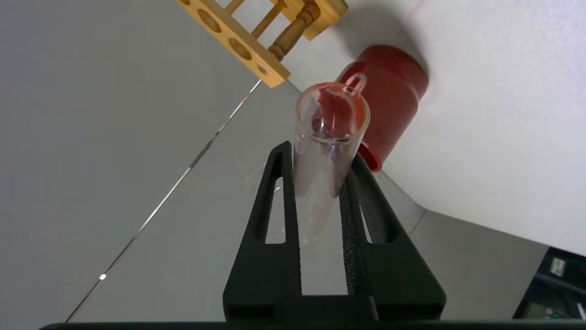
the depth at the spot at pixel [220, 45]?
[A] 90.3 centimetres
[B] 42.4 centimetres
B
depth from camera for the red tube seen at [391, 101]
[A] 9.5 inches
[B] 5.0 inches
A
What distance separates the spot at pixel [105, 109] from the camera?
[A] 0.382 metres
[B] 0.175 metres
A
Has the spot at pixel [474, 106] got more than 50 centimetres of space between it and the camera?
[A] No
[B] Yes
A
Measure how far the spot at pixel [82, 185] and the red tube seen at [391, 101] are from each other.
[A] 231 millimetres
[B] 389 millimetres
B
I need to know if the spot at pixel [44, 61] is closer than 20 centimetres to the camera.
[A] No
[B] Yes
A
